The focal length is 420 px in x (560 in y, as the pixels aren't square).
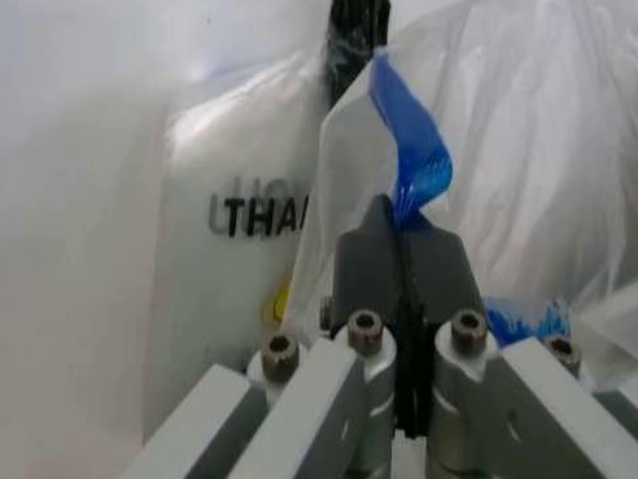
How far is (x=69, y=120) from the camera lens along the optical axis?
37.2 cm

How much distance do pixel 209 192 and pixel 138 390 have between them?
0.275 meters

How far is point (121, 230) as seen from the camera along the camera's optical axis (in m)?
0.436

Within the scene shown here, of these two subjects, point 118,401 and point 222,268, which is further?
point 118,401

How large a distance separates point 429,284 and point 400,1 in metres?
0.375

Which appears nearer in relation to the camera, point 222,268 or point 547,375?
point 547,375

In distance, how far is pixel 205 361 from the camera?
1.439ft

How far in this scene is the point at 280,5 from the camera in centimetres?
38.2

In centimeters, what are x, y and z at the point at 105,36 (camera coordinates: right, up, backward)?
(-17.2, 12.3, -35.1)

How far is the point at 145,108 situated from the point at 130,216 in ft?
0.291

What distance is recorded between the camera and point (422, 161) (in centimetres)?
12.5

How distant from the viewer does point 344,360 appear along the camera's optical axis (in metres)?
0.079

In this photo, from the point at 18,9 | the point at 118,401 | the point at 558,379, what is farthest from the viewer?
the point at 118,401

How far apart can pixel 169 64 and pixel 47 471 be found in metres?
0.429

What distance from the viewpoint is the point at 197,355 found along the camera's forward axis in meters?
0.431

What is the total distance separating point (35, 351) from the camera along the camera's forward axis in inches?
18.46

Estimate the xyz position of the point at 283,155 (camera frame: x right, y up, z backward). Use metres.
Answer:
(-0.032, 0.058, -0.390)

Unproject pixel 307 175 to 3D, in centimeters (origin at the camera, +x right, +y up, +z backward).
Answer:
(-1.0, 4.7, -41.5)

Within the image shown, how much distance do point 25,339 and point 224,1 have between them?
1.084 ft

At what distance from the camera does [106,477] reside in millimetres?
600

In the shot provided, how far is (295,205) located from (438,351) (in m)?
0.338

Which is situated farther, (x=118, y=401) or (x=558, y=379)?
(x=118, y=401)

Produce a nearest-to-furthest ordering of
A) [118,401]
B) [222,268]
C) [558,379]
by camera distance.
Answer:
1. [558,379]
2. [222,268]
3. [118,401]
